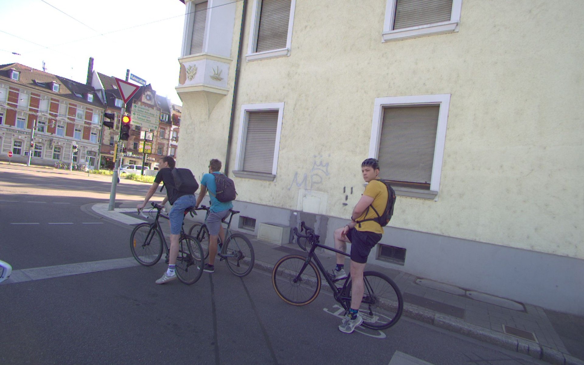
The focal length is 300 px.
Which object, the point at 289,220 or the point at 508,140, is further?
the point at 289,220

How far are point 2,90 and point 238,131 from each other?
53.9 metres

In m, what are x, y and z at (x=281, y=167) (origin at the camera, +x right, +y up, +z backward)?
(-0.31, 0.60, -8.06)

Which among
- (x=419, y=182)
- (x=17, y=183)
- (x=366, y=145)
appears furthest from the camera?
(x=17, y=183)

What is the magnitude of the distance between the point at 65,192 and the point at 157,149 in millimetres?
53987

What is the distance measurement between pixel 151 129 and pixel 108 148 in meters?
53.7

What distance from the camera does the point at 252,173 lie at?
8403 mm

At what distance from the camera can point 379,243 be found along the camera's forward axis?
3.54 m

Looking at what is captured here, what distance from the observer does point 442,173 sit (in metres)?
6.06

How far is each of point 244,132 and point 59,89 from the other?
5582 centimetres

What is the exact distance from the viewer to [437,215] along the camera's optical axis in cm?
606

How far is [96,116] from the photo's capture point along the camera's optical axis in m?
54.0

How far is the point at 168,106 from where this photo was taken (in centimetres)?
6833

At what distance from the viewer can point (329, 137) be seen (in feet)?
24.2

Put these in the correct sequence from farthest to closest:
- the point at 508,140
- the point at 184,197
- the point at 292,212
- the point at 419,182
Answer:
the point at 292,212
the point at 419,182
the point at 508,140
the point at 184,197

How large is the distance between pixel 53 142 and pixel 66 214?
52.0m

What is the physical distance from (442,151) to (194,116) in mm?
7546

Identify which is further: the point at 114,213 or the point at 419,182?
the point at 114,213

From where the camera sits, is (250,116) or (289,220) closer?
(289,220)

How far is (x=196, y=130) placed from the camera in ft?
32.5

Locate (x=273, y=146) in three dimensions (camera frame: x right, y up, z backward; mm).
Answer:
(-547, 1188, -8452)

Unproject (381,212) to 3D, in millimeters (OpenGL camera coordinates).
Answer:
(1017, -244, -3478)

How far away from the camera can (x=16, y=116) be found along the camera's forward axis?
146ft
